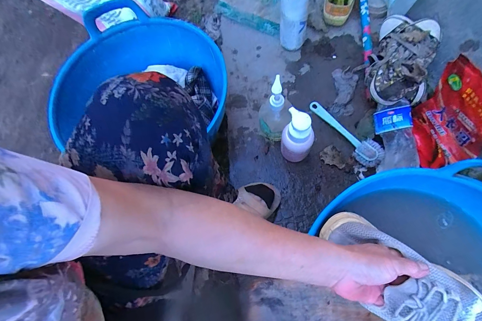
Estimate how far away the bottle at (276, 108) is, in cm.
52.1
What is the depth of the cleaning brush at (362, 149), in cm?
58.3
